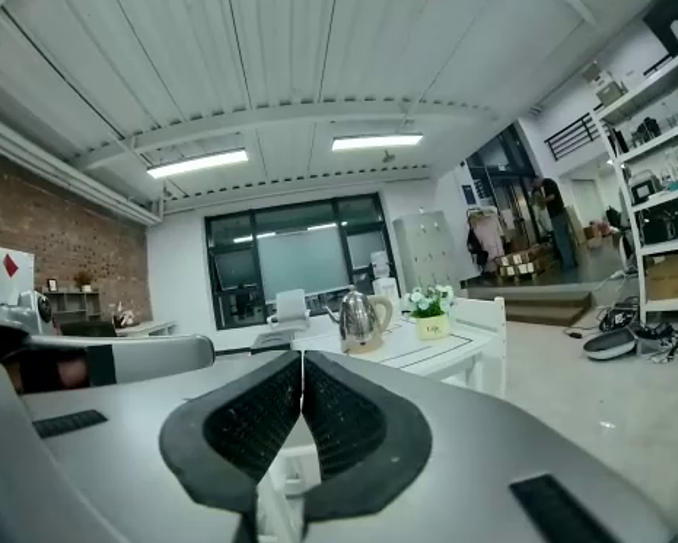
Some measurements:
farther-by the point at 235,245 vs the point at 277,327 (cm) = 89
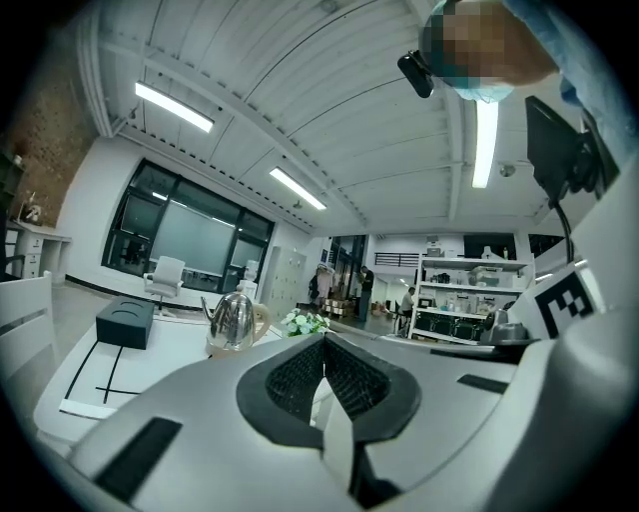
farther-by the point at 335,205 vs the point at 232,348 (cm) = 287
